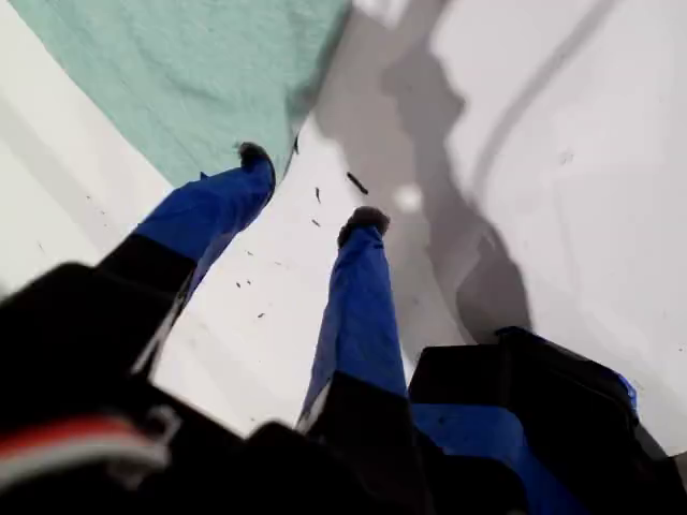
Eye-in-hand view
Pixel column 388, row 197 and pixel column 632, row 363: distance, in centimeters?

roughly 13.2 cm

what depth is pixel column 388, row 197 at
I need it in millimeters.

roughly 245 mm

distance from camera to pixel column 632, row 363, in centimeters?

roughly 23.8 cm

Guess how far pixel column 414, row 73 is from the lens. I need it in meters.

roughly 0.217 m

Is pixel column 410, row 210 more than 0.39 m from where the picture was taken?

no

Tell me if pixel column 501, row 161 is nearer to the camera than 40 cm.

yes

